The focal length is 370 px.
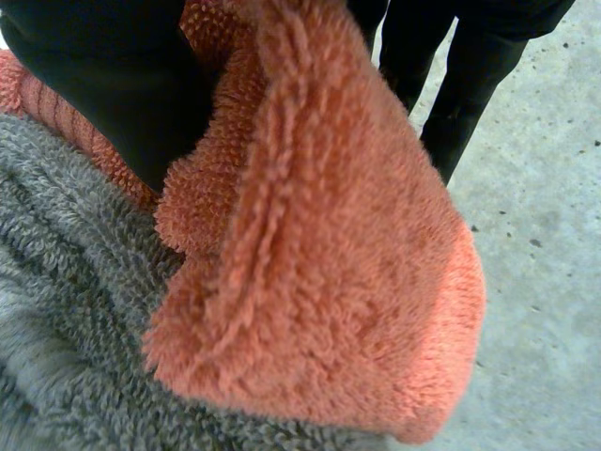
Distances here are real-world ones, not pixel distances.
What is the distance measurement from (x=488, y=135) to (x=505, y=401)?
1.099 ft

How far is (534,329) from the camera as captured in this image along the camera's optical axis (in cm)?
45.1

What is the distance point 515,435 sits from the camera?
17.56 inches

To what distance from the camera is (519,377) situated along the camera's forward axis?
0.45 meters

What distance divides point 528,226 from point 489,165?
0.09 metres

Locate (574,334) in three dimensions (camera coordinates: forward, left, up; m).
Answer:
(0.441, -0.334, -0.136)

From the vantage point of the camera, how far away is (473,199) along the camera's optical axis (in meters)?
0.48

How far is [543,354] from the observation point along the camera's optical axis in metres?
0.45

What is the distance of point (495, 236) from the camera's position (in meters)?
0.47

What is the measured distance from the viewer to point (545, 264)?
1.489 feet

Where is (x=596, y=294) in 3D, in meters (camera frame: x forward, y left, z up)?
(0.440, -0.360, -0.087)

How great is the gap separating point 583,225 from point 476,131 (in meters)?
0.17

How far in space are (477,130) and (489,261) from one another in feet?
0.56

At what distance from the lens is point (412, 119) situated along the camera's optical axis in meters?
0.50
